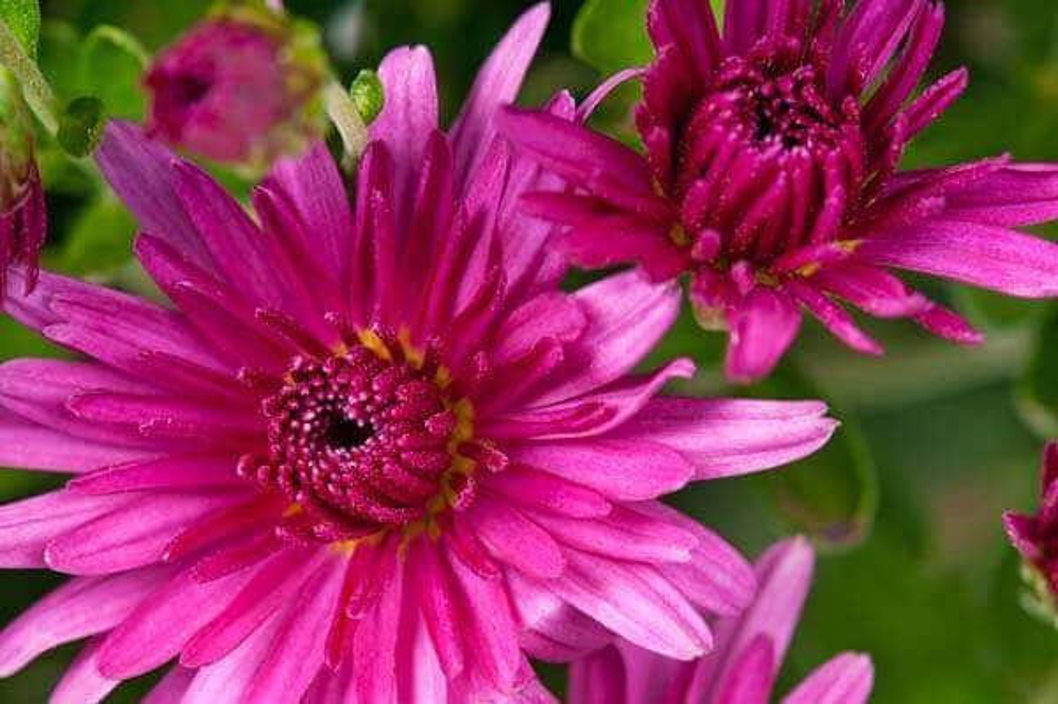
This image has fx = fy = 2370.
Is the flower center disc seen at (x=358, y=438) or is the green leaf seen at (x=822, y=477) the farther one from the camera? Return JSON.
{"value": "green leaf"}

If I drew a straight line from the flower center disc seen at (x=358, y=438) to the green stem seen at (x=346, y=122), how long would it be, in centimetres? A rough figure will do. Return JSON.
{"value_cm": 3}

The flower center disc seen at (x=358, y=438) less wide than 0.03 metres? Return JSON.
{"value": true}

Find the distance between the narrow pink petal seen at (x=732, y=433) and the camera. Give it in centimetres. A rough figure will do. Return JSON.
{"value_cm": 20}

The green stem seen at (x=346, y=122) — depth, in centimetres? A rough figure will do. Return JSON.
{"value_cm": 20}

